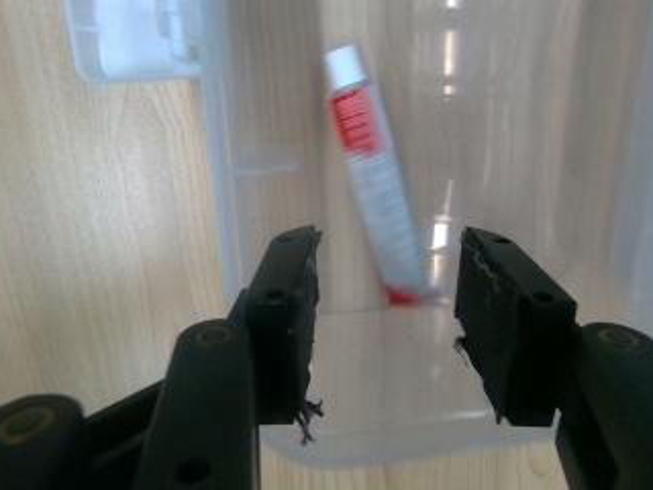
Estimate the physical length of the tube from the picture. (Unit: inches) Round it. 5 inches
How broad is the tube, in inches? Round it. 1 inch
